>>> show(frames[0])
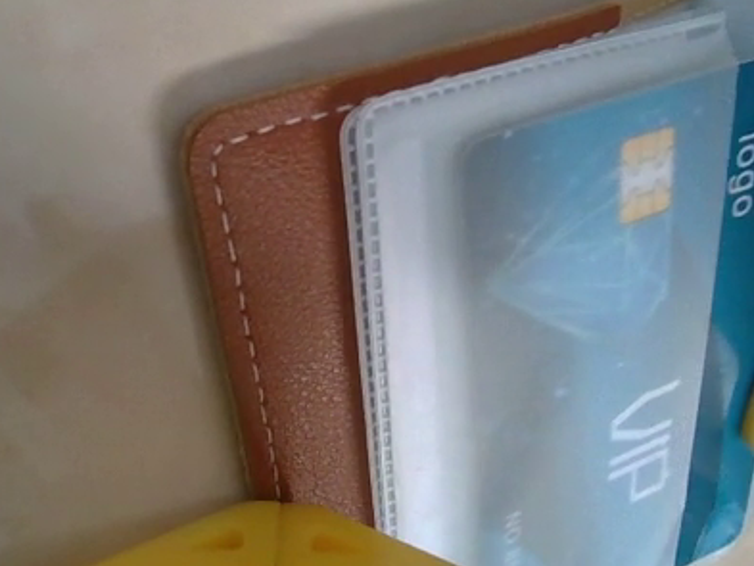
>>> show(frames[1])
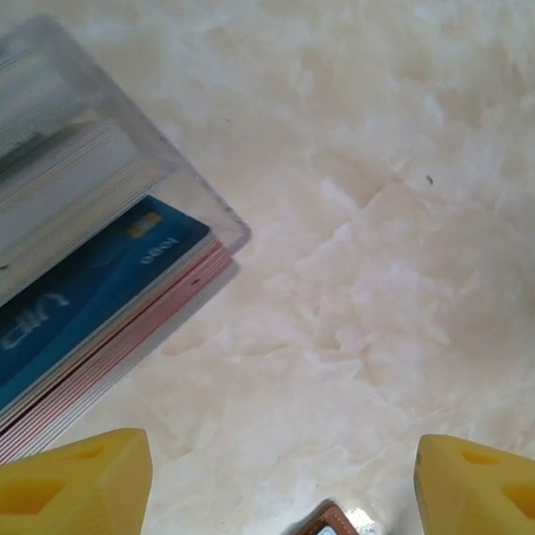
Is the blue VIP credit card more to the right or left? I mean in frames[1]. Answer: left
